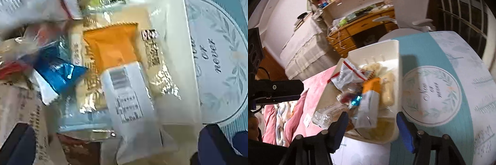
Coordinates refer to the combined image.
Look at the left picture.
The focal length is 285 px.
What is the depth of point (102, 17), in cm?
30.2
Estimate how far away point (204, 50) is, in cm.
39.2
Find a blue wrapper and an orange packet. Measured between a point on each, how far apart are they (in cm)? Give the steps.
Blue wrapper: pixel (60, 73), depth ≈ 26.1 cm
Orange packet: pixel (111, 46), depth ≈ 25.8 cm
Difference across the image ≈ 5.4 cm
Depth difference = 26.1 − 25.8 = 0.3 cm
Straight-line distance = √(difference across the image² + depth difference²) = √(5.4² + 0.3²) = 5.4 cm
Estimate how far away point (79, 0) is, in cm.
30.8
